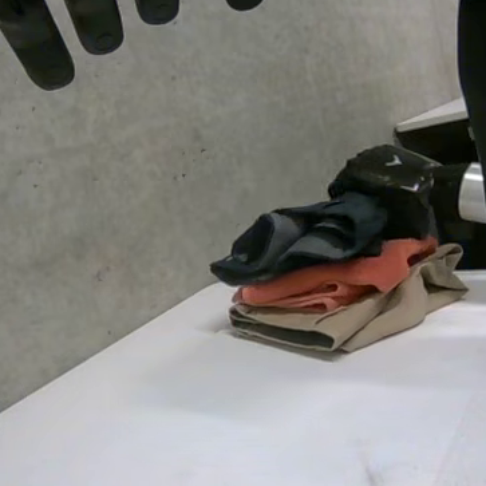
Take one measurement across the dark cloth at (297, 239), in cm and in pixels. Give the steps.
Real size ≈ 6.8 cm
Endpoints: (291, 209), (304, 266)
Size in pixels = √((304 − 291)² + (266 − 209)²) = 58 px
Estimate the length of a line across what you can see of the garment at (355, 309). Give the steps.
Real size ≈ 25.2 cm
Endpoints: (259, 338), (459, 280)
Size in pixels = √((459 − 259)² + (338 − 280)²) = 208 px
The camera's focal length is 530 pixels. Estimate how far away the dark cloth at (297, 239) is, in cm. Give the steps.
Distance = focal length × real size ÷ size in pixels = 530 × 6.8 ÷ 58 = 62.1 cm
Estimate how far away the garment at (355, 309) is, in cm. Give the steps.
Distance = focal length × real size ÷ size in pixels = 530 × 25.2 ÷ 208 = 64.2 cm
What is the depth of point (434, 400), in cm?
44.3
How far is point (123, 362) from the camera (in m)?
0.71
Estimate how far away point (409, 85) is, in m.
1.87
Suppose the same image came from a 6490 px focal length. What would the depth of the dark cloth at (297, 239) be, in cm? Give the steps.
Distance = focal length × real size ÷ size in pixels = 6490 × 6.8 ÷ 58 = 760.9 cm
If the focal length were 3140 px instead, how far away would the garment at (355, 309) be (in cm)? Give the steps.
Distance = focal length × real size ÷ size in pixels = 3140 × 25.2 ÷ 208 = 380.4 cm
